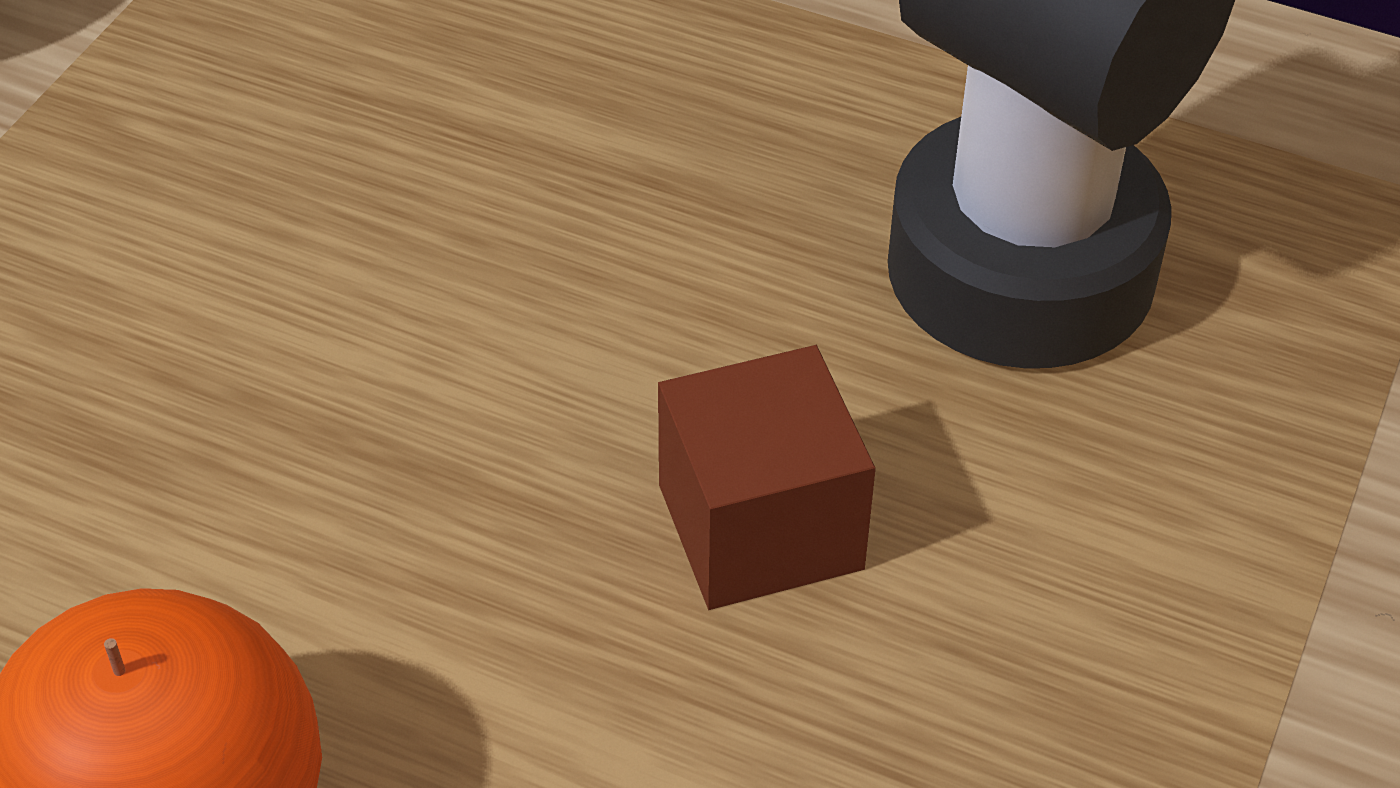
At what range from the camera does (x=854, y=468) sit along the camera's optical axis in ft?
1.77

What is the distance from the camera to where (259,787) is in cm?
47.2

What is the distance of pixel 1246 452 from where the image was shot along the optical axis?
0.60 metres

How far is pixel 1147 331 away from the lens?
0.63 meters

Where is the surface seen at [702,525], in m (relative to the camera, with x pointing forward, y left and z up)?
(0.545, -0.001, -0.032)

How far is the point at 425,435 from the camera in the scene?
600 millimetres

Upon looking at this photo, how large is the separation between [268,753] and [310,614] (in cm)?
9.1

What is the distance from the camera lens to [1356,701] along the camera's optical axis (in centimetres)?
54.8

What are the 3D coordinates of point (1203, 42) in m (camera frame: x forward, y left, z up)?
(0.562, -0.126, 0.088)

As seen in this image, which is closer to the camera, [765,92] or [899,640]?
[899,640]

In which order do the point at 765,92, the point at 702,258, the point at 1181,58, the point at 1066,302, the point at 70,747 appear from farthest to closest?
the point at 765,92 > the point at 702,258 > the point at 1066,302 > the point at 1181,58 > the point at 70,747

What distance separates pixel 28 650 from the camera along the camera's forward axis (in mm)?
480

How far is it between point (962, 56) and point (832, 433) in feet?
0.33

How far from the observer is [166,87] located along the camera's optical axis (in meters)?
0.69

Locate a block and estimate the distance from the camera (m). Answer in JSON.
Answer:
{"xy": [764, 476], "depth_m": 0.538}

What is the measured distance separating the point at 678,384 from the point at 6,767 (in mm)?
184

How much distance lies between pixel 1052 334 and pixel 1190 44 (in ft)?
0.29

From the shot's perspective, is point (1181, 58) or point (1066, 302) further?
point (1066, 302)
